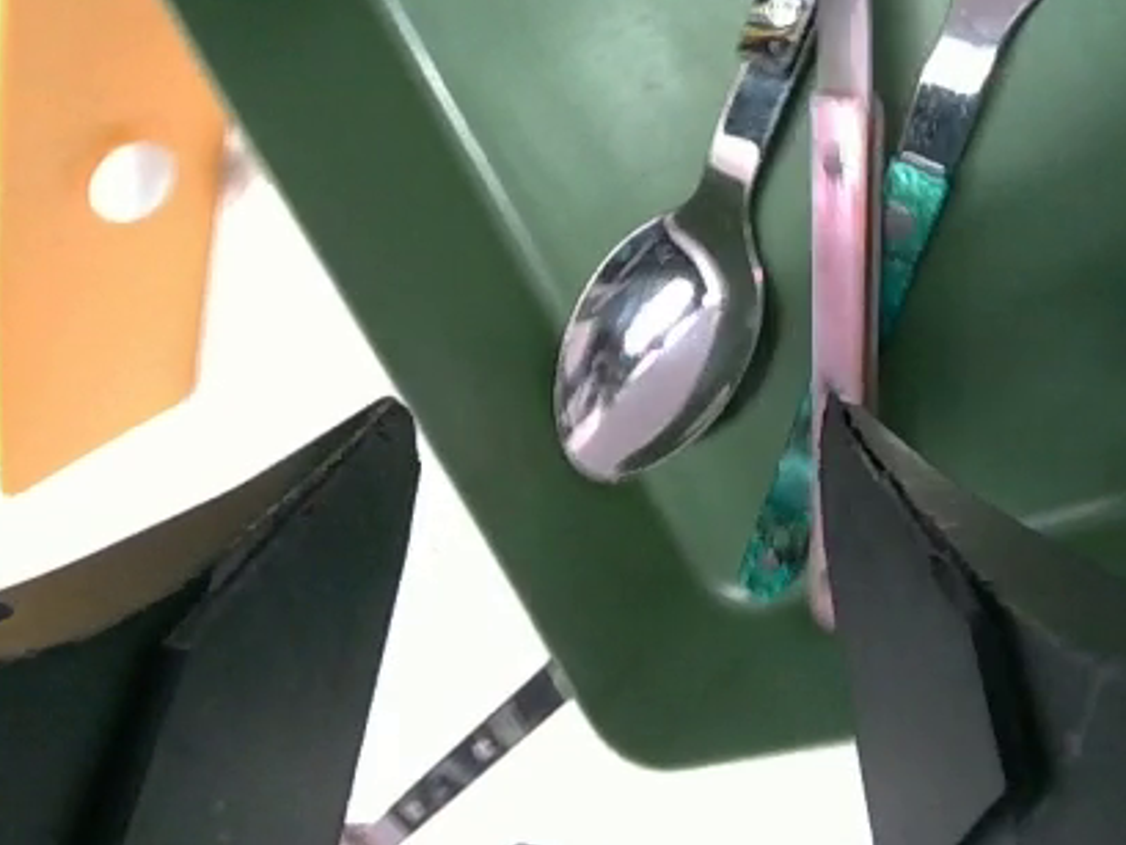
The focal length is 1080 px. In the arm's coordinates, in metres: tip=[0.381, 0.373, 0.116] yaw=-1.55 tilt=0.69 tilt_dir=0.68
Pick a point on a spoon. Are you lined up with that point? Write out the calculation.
Spoon: pixel (659, 337)
Going straight down, the gripper lands at: (815, 267)
Error right in the image ≈ -0.031 m
Error up in the image ≈ -0.017 m
Image right, in the arm's axes = (cos(yaw), sin(yaw)) = (cos(-1.55), sin(-1.55)) = (0.021, -1.000)
Image up, in the arm's axes = (-sin(yaw), cos(yaw)) = (1.000, 0.021)
Move = error right * image right + error up * image up = -0.031 * (0.021, -1.000) + (-0.017) * (1.000, 0.021) = (-0.018, 0.031) m
Target = tip + move = (0.381, 0.373) + (-0.018, 0.031) = (0.363, 0.404) m
Distance to move = sqrt((-0.018)^2 + 0.031^2) = 0.036 m
Lined up (within 0.02 m)? 0.036 >= 0.02, so no
